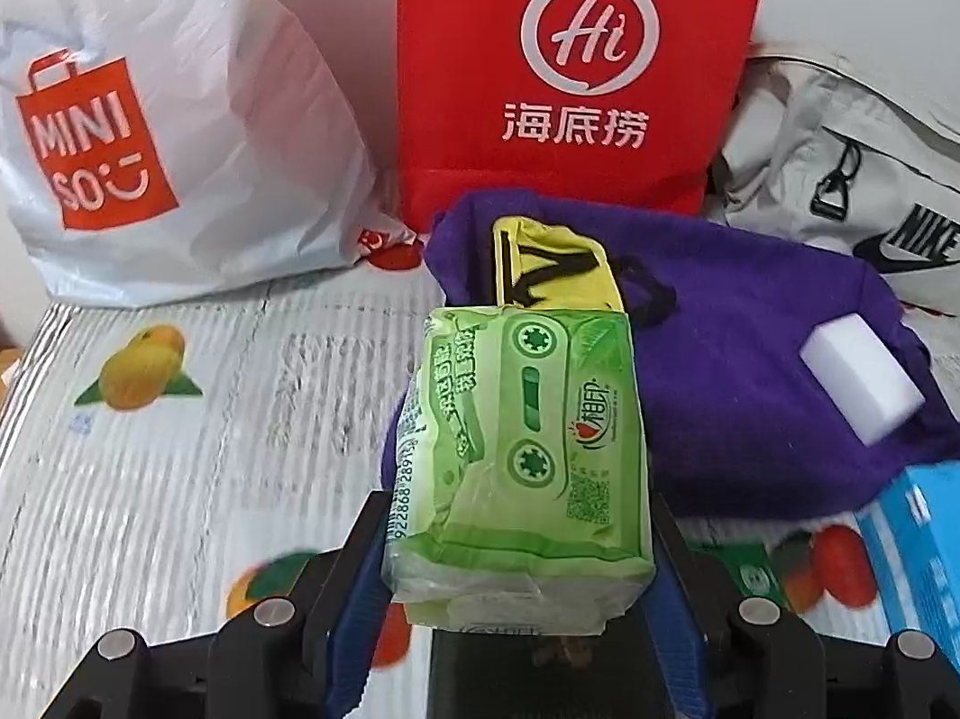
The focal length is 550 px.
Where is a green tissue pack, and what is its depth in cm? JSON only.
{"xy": [521, 488], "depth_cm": 10.1}
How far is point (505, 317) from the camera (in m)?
0.128
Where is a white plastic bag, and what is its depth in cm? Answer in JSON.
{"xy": [175, 143], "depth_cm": 21.1}
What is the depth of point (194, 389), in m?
0.273
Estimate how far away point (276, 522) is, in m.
0.234
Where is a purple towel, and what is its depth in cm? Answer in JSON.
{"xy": [746, 436], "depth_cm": 29.1}
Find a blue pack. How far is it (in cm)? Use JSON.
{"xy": [952, 562], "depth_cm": 19.1}
